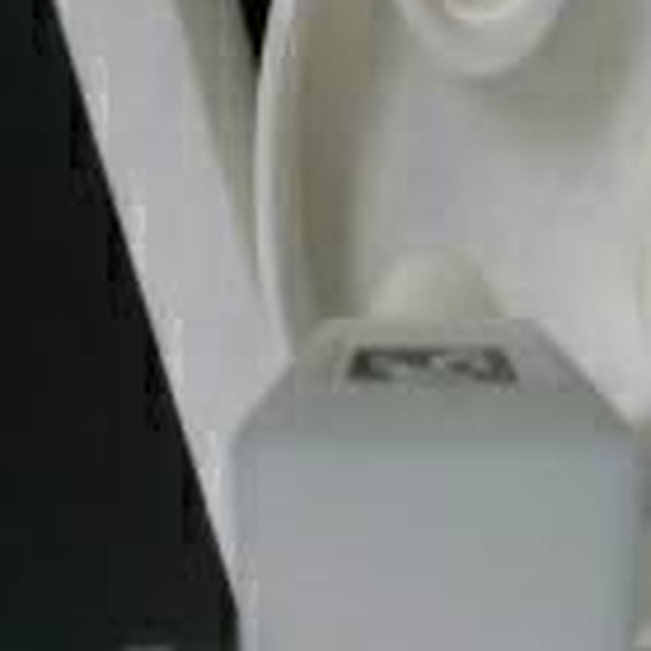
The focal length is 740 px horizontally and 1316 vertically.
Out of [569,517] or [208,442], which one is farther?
[208,442]

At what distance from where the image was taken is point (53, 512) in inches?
7.62

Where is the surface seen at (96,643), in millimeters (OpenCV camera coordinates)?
(-60, 47, 199)

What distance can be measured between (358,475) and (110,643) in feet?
0.485

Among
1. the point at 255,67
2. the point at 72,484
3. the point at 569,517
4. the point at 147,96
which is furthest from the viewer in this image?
the point at 72,484

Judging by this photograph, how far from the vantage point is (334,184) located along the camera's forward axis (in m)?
0.152

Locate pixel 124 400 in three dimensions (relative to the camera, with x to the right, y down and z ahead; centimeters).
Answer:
(-4.8, 1.0, 18.3)

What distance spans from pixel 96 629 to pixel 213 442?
0.234 ft

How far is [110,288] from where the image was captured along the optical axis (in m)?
0.177

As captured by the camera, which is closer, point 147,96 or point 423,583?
point 423,583

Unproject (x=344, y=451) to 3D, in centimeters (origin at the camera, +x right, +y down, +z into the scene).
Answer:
(0.2, 0.7, 6.8)

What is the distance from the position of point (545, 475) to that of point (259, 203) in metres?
0.080

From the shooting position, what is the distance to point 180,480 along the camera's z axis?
7.24 inches

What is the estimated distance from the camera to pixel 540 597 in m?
0.069

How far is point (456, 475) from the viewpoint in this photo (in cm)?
6.8

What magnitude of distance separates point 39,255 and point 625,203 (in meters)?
0.131

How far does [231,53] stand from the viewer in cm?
14.9

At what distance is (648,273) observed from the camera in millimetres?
128

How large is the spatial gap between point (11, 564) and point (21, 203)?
0.056m

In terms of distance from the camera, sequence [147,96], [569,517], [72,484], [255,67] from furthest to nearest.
[72,484] > [255,67] > [147,96] > [569,517]

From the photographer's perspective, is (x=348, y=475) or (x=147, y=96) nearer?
(x=348, y=475)

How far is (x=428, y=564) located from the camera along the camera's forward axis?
6.9 centimetres

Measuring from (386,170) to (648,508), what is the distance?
6.8 cm
